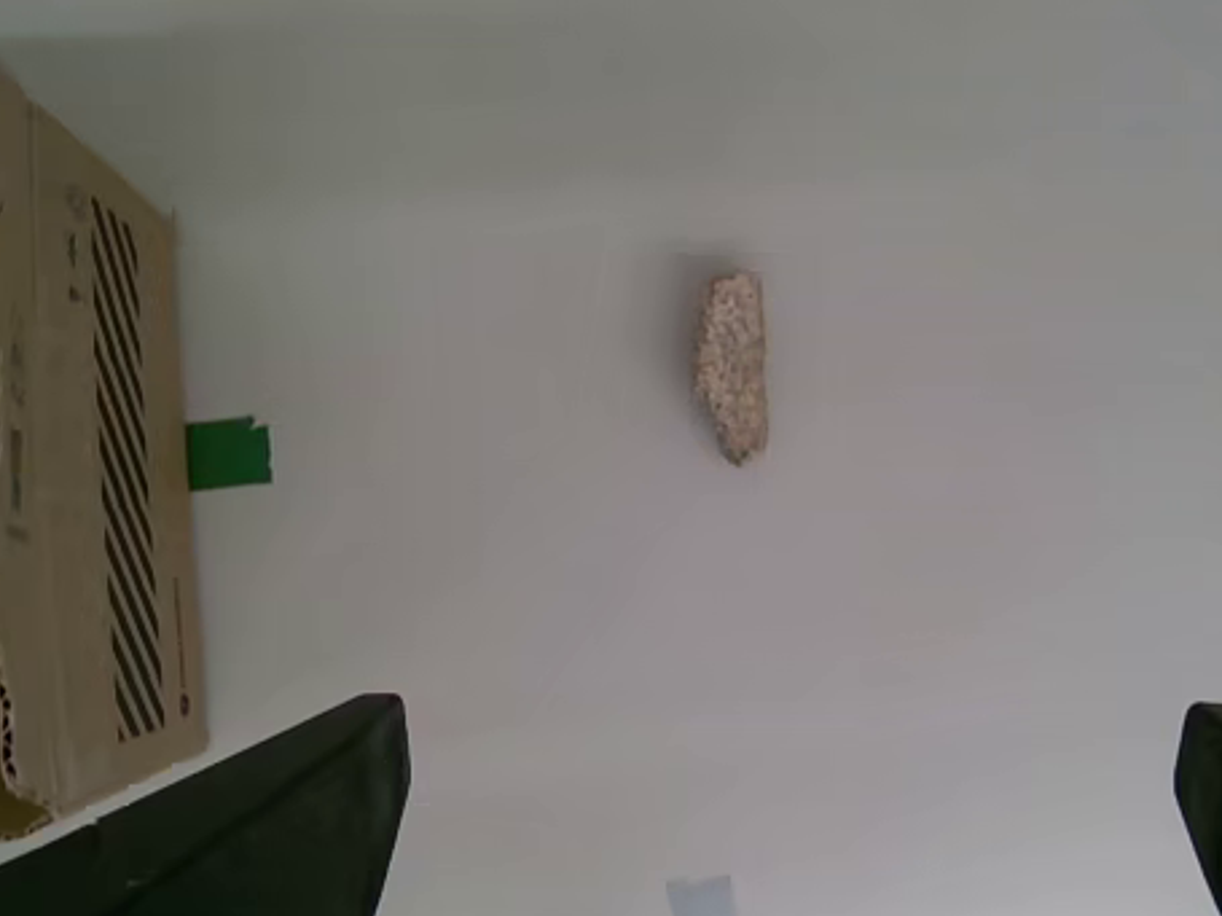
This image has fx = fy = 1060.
Length of the rock?
=> 0.066 m
Would a 0.01 m slot accommodate the green scrap widthwise? (yes/no)
=> no
